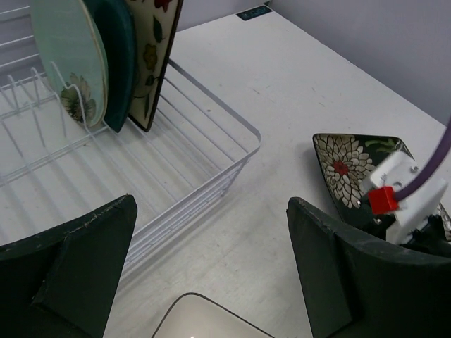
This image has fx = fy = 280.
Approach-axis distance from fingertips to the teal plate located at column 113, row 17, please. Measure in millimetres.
Approx. 244 millimetres

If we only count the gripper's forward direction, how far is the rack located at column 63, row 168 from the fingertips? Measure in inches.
Approx. 6.3 inches

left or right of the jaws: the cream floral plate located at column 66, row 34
Left

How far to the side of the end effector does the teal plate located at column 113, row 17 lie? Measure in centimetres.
11.5 centimetres to the left

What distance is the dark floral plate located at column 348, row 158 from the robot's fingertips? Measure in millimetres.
Approx. 343 millimetres

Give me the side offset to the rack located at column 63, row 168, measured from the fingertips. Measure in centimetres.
21.2 centimetres to the left

